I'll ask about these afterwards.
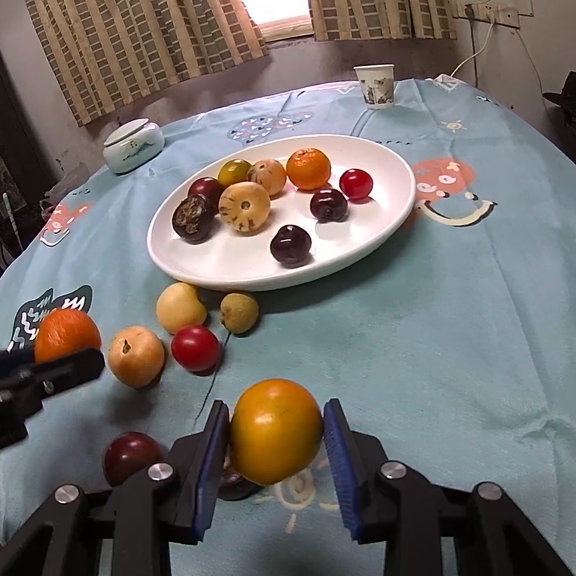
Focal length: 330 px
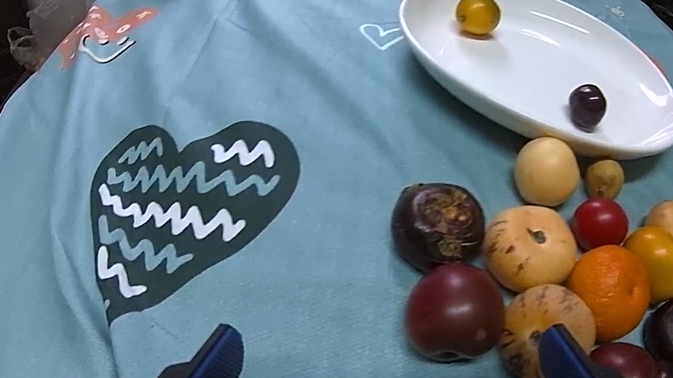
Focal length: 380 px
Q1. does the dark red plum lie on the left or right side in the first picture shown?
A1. left

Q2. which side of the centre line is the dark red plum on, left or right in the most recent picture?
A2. right

